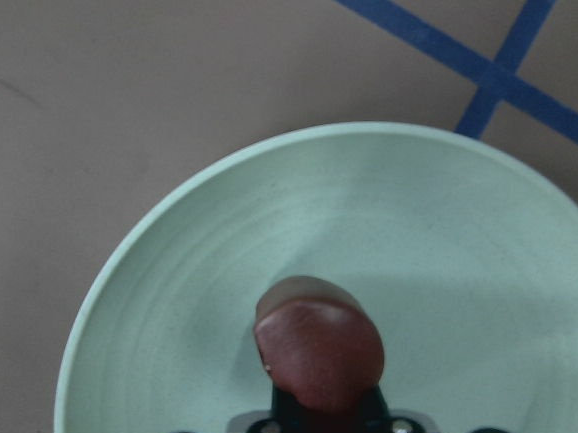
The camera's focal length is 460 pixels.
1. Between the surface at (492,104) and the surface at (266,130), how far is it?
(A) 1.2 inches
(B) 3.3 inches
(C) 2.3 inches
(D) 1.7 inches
B
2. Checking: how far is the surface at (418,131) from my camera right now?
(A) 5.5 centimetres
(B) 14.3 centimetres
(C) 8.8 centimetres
B
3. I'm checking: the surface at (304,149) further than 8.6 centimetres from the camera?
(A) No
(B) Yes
B
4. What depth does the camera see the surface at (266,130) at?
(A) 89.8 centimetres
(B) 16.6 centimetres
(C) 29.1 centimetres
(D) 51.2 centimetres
B
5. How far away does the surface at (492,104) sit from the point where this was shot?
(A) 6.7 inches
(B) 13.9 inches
A
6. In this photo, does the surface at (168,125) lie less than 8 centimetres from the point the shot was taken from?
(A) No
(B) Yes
A
